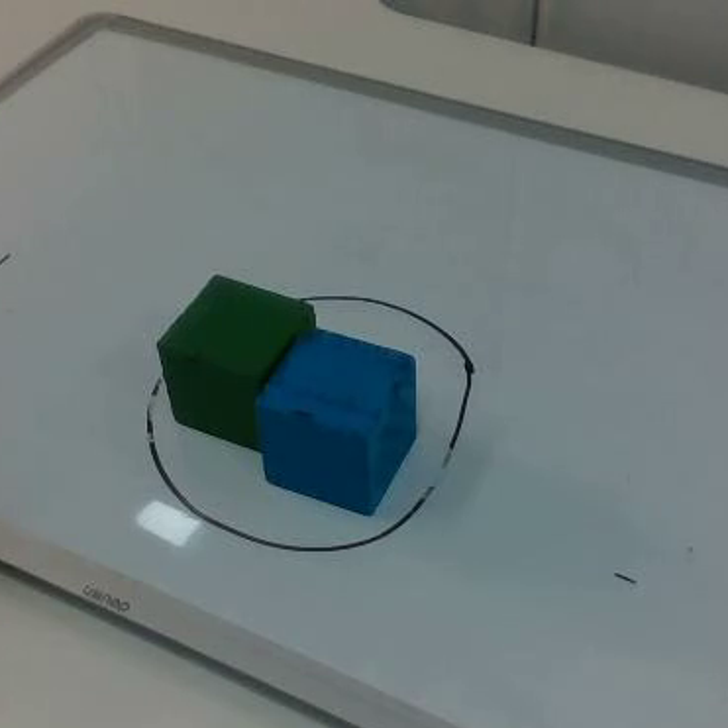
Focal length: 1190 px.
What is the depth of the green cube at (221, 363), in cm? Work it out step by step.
Actual size ~ 6.5 cm
Endpoints: (193, 427), (256, 289)
Size in the image = sqrt((256 - 193)**2 + (427 - 289)**2) = 152 px
Distance from the camera = focal length * actual size / size in the image = 1190 * 6.5 / 152 = 50.9 cm
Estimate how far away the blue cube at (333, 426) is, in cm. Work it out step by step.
Actual size ~ 6.6 cm
Endpoints: (311, 494), (362, 342)
Size in the image = sqrt((362 - 311)**2 + (494 - 342)**2) = 160 px
Distance from the camera = focal length * actual size / size in the image = 1190 * 6.6 / 160 = 49.1 cm
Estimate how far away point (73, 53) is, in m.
0.752
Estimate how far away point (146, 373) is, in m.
0.557
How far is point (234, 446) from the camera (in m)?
0.521
